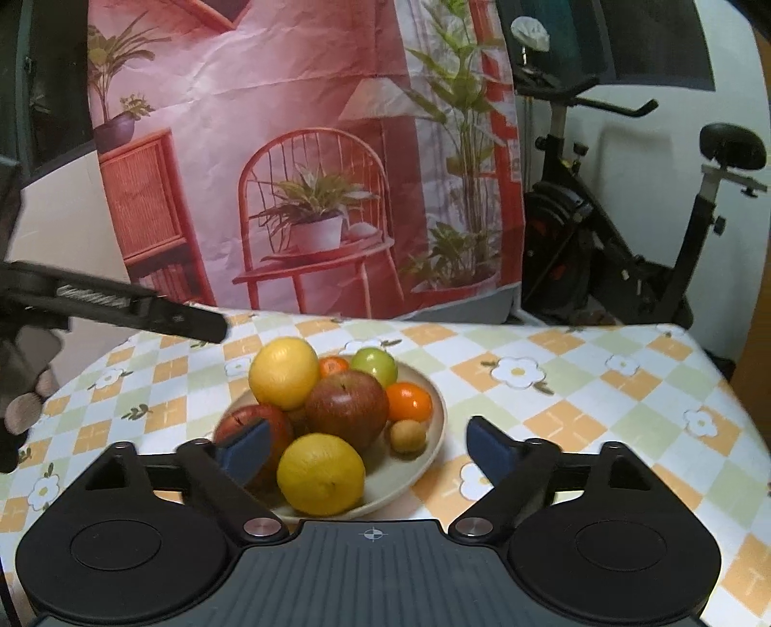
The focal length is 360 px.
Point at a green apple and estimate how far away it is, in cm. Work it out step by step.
Pixel: (376, 362)
Endpoints: (356, 352), (397, 377)
Size in pixels = √((397 - 356)² + (377 - 352)²) = 48 px
True size ≈ 4.4 cm
Distance = focal length × true size / size in pixels = 360 × 4.4 / 48 = 33.0 cm
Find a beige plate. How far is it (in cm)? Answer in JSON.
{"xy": [392, 475], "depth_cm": 25.1}
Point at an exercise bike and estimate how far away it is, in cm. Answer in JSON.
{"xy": [577, 255], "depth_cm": 104.7}
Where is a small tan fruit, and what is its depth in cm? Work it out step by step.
Pixel: (405, 434)
Endpoints: (388, 436), (426, 436)
Size in pixels = 426 - 388 = 38 px
True size ≈ 2.8 cm
Distance = focal length × true size / size in pixels = 360 × 2.8 / 38 = 26.5 cm
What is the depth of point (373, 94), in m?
0.809
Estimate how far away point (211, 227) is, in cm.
81.7
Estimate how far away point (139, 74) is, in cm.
56.4
